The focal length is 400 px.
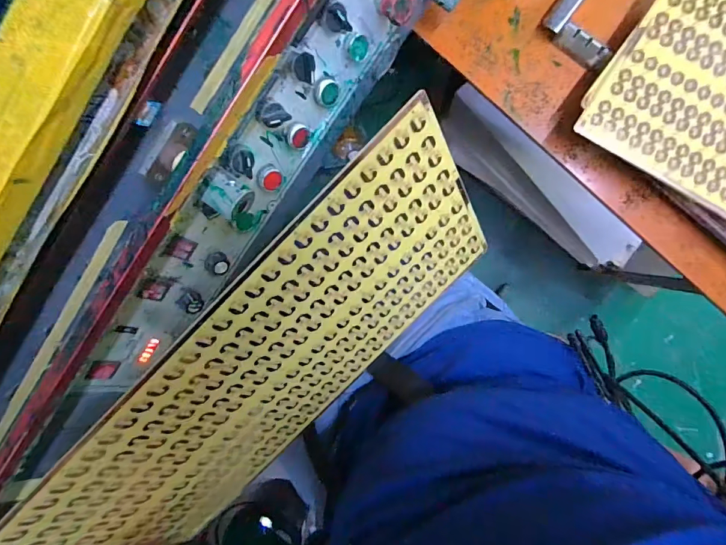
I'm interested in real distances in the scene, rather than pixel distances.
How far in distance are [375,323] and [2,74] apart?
0.338 metres

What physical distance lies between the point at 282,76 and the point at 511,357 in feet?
1.276

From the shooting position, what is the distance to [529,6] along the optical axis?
54.9 cm

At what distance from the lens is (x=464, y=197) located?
0.393 metres

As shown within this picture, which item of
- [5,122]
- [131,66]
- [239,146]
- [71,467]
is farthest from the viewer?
[239,146]

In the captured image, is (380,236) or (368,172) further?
(380,236)

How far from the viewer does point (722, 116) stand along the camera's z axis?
0.483m

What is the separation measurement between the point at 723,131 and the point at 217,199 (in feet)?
1.917

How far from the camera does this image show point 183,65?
0.328m

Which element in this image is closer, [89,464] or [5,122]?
[5,122]

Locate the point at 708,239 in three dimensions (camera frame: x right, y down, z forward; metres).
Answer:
(0.463, -0.044, 0.539)

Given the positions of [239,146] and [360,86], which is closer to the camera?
[239,146]

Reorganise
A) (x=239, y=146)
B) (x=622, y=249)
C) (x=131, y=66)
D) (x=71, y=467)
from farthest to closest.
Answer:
(x=622, y=249) → (x=239, y=146) → (x=71, y=467) → (x=131, y=66)

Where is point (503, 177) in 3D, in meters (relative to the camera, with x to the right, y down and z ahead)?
(0.375, -0.252, 1.074)

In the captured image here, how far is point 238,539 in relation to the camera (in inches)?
43.83

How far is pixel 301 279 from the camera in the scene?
0.326 metres

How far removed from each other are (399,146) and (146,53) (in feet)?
0.571

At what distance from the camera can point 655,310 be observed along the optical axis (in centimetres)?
115.5

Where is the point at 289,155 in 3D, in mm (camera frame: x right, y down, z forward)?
(-87, -139, 478)

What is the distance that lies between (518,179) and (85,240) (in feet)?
3.216

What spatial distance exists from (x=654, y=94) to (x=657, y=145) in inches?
2.42

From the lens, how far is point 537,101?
0.558m

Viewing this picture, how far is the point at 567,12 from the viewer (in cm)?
51.7
